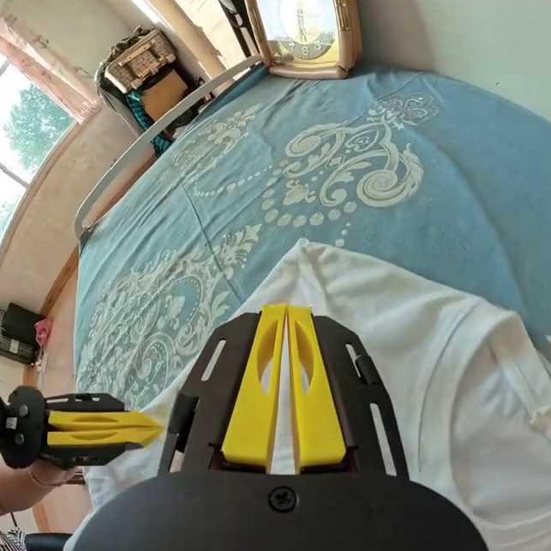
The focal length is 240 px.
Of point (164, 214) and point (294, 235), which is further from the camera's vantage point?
point (164, 214)

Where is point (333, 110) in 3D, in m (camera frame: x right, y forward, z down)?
(0.114, 0.433, -0.342)

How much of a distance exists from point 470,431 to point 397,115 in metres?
0.461

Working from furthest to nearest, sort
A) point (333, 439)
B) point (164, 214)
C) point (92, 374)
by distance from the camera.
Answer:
point (164, 214) → point (92, 374) → point (333, 439)

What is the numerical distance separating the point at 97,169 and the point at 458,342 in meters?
3.473

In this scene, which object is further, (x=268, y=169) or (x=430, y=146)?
(x=268, y=169)

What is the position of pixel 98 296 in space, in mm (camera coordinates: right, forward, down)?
(-447, 518, 38)

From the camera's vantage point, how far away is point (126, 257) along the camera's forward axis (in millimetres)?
528

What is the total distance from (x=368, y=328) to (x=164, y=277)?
351 mm

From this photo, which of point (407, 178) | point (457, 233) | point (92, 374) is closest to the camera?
point (457, 233)

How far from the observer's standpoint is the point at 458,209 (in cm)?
22.5

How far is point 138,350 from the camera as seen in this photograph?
0.357 metres

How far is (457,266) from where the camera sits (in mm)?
201

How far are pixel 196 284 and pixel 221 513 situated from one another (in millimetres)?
346

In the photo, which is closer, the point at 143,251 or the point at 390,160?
the point at 390,160

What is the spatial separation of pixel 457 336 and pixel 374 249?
0.411 ft

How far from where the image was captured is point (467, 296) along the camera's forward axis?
0.574ft

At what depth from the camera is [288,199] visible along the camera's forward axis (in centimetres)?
35.6

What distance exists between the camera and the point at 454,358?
16.5 cm

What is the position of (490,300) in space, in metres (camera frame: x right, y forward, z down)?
(0.202, 0.171, 0.015)

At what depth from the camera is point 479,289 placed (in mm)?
181

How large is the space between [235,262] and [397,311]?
22.4 centimetres

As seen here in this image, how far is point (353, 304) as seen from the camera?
0.768ft
